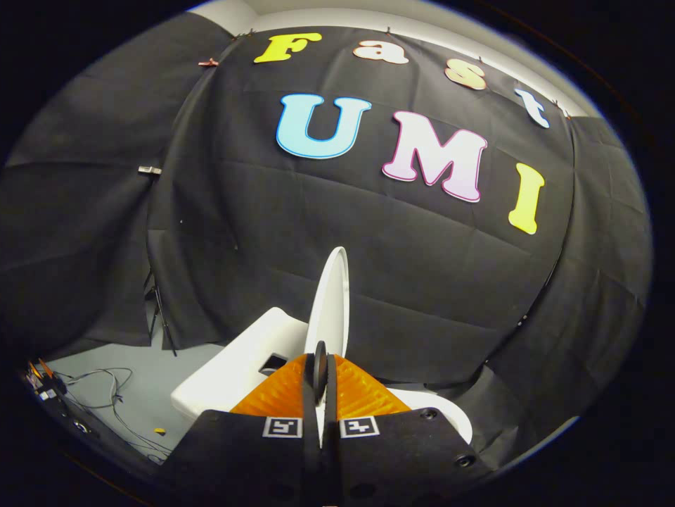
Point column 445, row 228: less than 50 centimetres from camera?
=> no
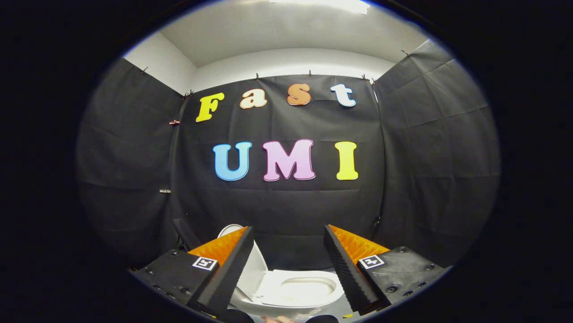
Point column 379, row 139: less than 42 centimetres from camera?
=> no
